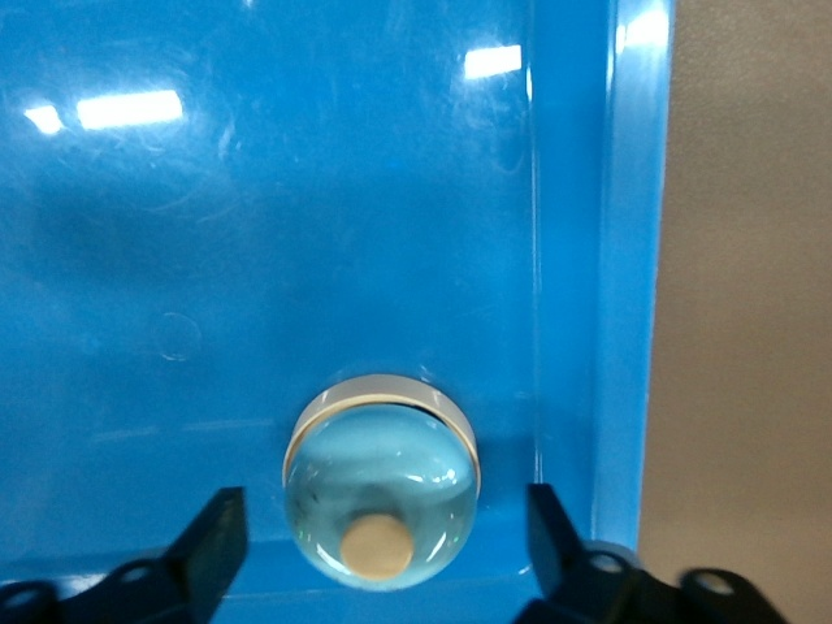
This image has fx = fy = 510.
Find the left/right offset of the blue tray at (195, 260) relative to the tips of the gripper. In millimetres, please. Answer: Left 56 mm.
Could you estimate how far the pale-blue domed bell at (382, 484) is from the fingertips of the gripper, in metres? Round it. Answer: 0.03 m.
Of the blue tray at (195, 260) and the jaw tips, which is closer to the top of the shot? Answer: The blue tray at (195, 260).
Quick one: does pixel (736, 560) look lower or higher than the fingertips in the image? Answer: Lower.
